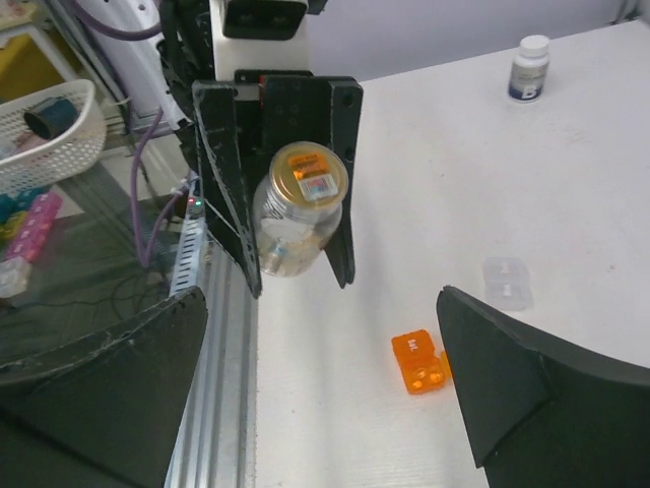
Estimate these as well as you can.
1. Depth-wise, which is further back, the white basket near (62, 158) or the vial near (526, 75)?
white basket
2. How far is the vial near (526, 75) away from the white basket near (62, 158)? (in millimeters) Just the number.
809
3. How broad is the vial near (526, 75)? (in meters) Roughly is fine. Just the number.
0.05
